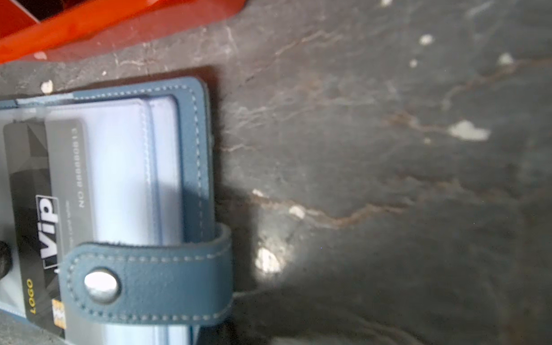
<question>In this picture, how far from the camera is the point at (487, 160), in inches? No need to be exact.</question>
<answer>3 inches</answer>
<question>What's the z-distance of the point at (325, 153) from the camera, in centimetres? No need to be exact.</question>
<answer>8 centimetres</answer>
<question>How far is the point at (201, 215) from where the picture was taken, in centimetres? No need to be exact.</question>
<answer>9 centimetres</answer>
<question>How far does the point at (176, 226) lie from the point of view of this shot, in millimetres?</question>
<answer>88 millimetres</answer>
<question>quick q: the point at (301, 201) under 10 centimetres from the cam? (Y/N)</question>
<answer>Y</answer>
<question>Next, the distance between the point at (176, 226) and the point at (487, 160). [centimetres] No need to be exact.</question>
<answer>8 centimetres</answer>
